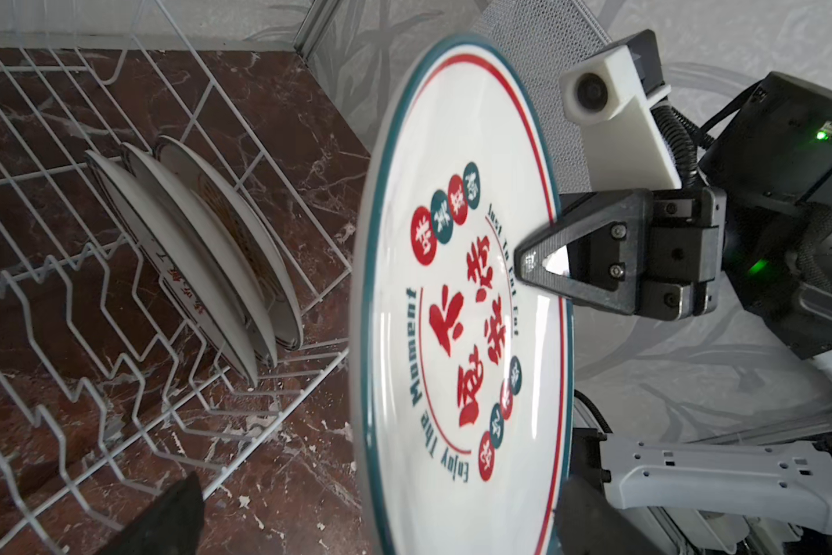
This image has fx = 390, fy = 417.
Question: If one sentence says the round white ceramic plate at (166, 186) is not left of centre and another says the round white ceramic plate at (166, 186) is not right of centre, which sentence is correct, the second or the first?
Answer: The second.

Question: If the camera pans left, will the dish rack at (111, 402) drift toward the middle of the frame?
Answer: Yes.

